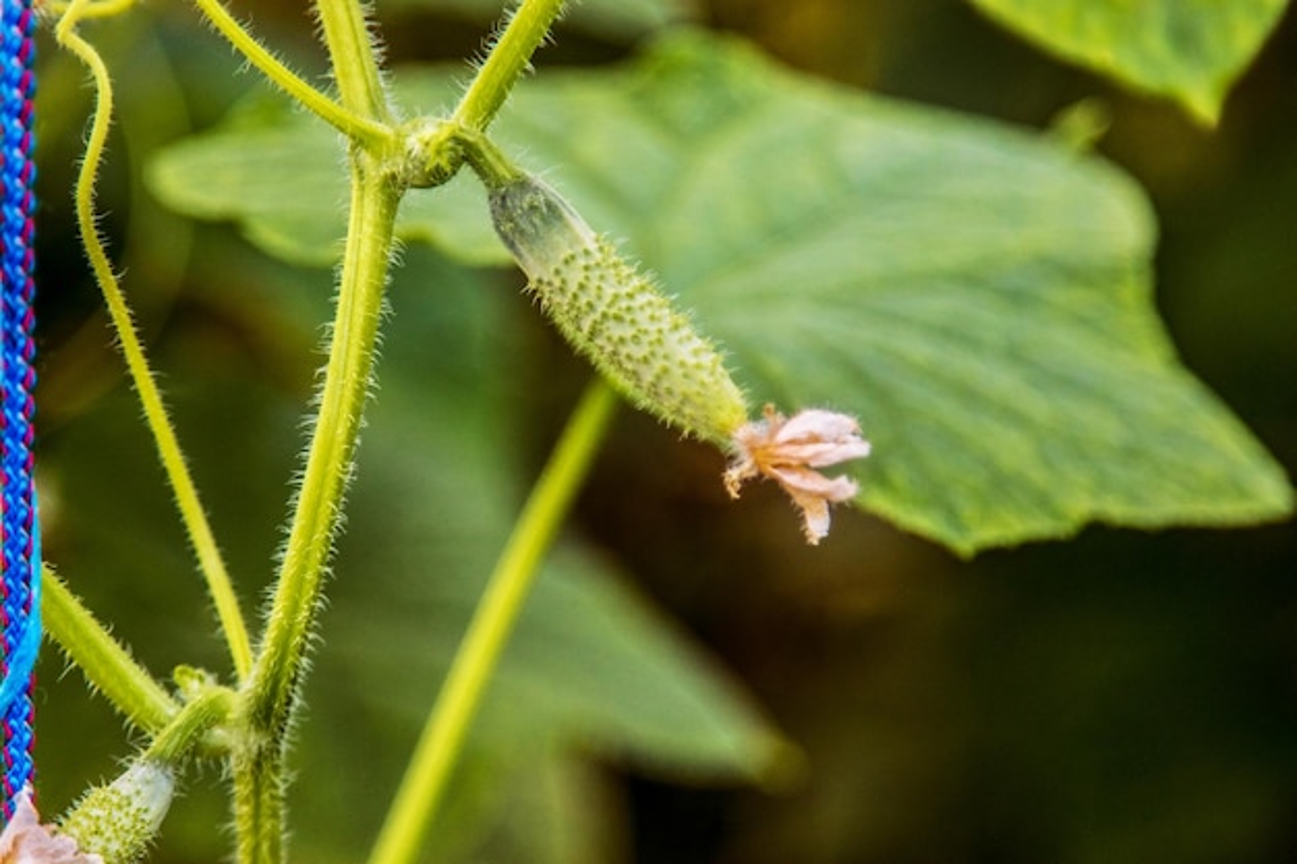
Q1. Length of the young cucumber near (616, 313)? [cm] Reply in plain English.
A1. Along its longest axis, the young cucumber near (616, 313) measures 4.2 cm.

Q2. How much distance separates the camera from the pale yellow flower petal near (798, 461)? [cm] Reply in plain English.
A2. The pale yellow flower petal near (798, 461) has a depth from the camera of 32.8 cm.

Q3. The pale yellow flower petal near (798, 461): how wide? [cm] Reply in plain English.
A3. Measured across, the pale yellow flower petal near (798, 461) comes to 1.6 cm.

